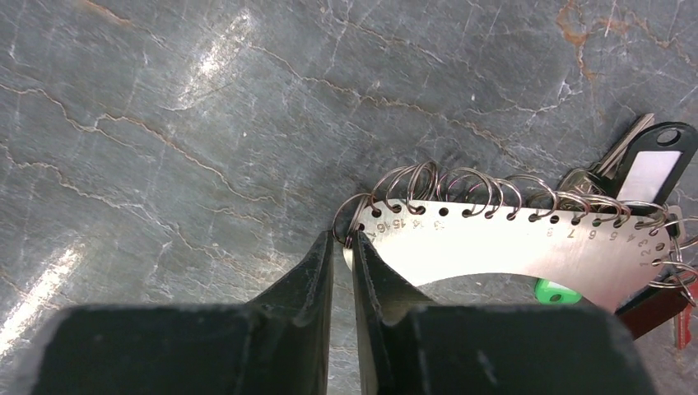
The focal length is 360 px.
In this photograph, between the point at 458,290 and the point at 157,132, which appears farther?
the point at 458,290

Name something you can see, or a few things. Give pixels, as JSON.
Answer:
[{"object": "keyring", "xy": [494, 242]}]

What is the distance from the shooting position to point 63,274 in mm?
150

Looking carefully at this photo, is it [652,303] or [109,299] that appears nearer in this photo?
[109,299]

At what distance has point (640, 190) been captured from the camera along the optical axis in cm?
15.1

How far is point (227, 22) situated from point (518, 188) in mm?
135

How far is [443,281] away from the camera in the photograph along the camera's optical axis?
169 millimetres

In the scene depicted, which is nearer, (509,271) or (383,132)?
(383,132)

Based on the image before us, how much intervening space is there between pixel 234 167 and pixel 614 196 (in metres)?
0.164

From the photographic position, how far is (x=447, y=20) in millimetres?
133

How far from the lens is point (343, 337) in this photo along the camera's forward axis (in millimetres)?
175

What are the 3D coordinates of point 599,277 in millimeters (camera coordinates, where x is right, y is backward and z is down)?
(119, -166, 38)

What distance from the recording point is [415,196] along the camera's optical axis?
0.153 m

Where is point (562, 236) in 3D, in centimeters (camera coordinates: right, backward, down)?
(9.6, -15.6, 1.7)

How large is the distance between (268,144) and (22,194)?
9.9 cm

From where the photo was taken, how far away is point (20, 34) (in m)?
0.121

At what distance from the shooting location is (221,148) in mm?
140

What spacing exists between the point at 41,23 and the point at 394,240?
0.152 metres
